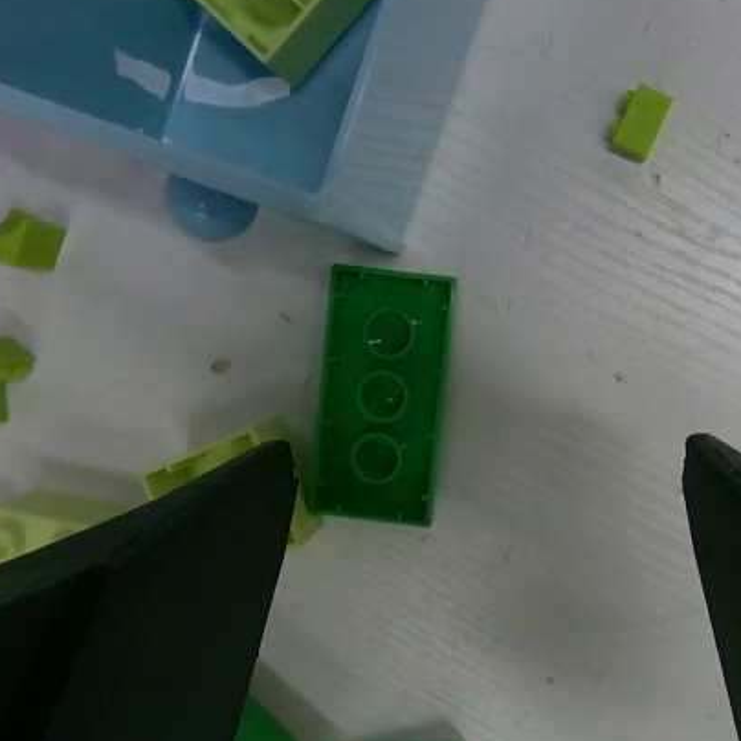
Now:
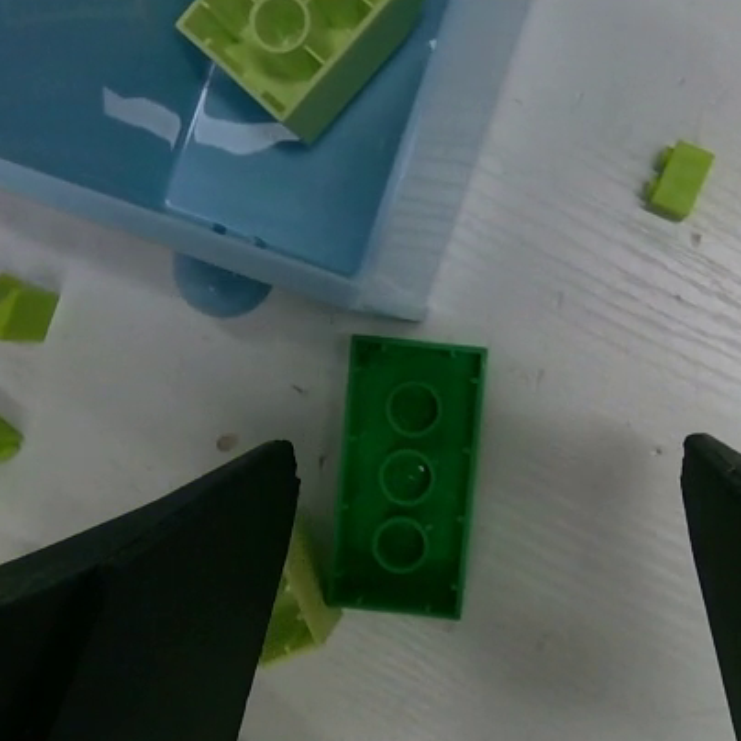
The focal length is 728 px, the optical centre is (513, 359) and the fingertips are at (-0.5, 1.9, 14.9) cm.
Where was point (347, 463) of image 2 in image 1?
[327, 381]
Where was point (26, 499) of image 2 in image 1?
[39, 416]
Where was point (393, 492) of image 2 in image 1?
[370, 409]
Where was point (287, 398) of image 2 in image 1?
[275, 325]
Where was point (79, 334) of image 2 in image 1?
[86, 265]
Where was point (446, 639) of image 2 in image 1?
[417, 546]
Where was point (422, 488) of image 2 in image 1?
[396, 407]
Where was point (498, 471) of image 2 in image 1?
[466, 390]
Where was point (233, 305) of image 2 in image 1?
[222, 230]
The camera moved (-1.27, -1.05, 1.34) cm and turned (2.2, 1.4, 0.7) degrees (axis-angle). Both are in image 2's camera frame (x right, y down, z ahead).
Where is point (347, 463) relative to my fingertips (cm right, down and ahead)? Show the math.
Match in image 1: (327, 381)
Lens distortion: small
Corrected for the turn = (327, 381) rotated by (-2.2, -1.4, -0.7) degrees = (308, 412)
Shift in y = 412 − 463 = -51 px
Pixels from centre = 412 − 359 = 53 px
Depth = (focal length × move down − pixels from centre × move ahead) / shift = (728 × (-1.05) − 53 × 1.34) / (-51) = (-764.4 − 71.02) / (-51) = -835.42 / (-51) = 16.4 cm
Right of the camera = (x − centre x) × depth / focal length = (347 − 513) × 16.4 / 728 = -3.7 cm
Down from the camera = (y − centre y) × depth / focal length = (463 − 359) × 16.4 / 728 = 2.3 cm
From the fingertips = (right, down, depth) − fingertips = (-3.7, 2.3, 16.4) − (-0.5, 1.9, 14.9) = (-3.2, 0.4, 1.5) cm
Would the fingertips close on that exact spot? maybe
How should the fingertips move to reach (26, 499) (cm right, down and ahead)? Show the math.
Match in image 1: (39, 416)
Lens distortion: small
Corrected for the turn = (39, 416) rotated by (-2.2, -1.4, -0.7) degrees = (12, 451)
Shift in y = 451 − 499 = -48 px
Pixels from centre = 451 − 359 = 92 px
Depth = (focal length × move down − pixels from centre × move ahead) / shift = (728 × (-1.05) − 92 × 1.34) / (-48) = (-764.4 − 123.28) / (-48) = -887.68 / (-48) = 18.5 cm
Right of the camera ≈ -12.6 cm
Down from the camera ≈ 3.6 cm
From the fingertips = (right, down, depth) − fingertips = (-12.6, 3.6, 18.5) − (-0.5, 1.9, 14.9) = (-12.1, 1.7, 3.6) cm
Would the fingertips close on that exact spot? no
